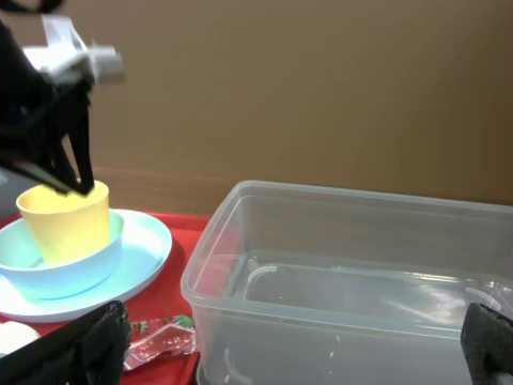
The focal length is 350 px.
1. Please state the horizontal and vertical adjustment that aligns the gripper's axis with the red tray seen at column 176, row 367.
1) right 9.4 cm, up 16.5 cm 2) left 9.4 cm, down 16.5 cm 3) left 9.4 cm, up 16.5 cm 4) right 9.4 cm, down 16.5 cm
2
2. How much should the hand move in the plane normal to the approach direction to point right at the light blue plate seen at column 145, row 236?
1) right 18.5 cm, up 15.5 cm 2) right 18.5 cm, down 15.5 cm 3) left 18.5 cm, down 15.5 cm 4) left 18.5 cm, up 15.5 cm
3
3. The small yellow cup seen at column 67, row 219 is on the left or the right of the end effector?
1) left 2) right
1
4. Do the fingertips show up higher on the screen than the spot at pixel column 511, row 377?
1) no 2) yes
2
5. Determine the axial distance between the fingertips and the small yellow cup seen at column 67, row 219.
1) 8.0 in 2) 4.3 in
1
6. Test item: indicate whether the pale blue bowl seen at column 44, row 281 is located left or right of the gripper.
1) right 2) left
2
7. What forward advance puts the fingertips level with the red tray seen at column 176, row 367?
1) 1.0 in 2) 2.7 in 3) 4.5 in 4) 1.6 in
3
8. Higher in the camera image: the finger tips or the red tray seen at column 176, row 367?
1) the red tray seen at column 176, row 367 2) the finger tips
2
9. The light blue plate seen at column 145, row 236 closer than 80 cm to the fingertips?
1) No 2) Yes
2
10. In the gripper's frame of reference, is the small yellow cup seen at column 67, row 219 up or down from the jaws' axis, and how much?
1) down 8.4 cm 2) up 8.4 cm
1
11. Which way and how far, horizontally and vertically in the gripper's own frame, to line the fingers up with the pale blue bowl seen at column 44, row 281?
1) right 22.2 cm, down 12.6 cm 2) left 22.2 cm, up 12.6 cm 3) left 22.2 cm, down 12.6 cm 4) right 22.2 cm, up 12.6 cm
3
